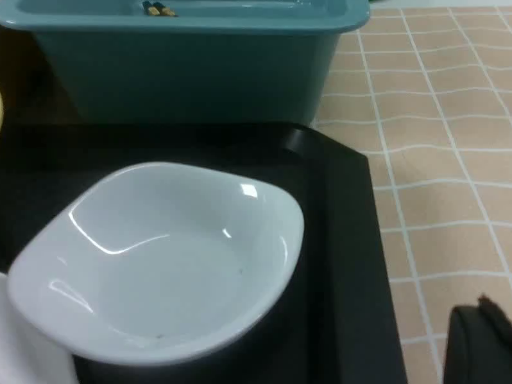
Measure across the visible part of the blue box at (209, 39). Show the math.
Physical size ≈ 17.7 cm
Opposite edges: (36, 39), (338, 39)
Apparent size = 338 - 36 = 302 px
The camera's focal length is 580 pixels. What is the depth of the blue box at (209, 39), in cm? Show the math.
Distance from the camera = focal length · physical size / apparent size = 580 · 17.7 / 302 = 34.0 cm
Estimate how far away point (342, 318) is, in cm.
25.5
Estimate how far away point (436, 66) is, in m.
0.48
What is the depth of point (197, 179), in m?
0.32
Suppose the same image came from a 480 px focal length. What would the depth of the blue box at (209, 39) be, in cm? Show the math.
Distance from the camera = focal length · physical size / apparent size = 480 · 17.7 / 302 = 28.1 cm
